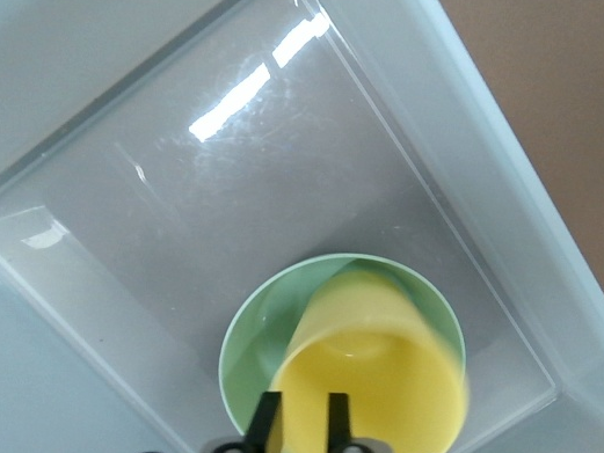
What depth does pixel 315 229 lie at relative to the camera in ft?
0.814

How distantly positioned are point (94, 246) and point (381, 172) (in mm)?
160

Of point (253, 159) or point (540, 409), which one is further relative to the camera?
point (540, 409)

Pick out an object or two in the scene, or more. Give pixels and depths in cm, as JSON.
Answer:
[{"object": "bowl", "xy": [249, 331], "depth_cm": 24.9}, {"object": "cup", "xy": [376, 372], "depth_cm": 23.4}]

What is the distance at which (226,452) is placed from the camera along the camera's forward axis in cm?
11.7

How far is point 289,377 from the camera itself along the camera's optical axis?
0.198 metres

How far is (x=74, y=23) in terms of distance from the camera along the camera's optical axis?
16.7 cm

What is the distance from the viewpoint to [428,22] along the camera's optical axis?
13.8 cm

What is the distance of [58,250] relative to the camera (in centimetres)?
24.8

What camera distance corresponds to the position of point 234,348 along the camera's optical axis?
0.230 metres

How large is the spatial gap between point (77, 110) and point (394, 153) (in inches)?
6.29

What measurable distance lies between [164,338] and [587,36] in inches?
11.18

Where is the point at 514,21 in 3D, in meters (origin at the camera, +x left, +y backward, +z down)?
(-0.110, -0.229, -0.106)

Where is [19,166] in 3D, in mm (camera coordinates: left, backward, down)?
(142, -236, -30)

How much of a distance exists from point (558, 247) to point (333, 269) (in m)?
0.123

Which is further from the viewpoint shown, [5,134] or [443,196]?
[443,196]

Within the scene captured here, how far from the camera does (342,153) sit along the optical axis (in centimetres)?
24.0

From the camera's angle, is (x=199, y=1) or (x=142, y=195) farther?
(x=142, y=195)
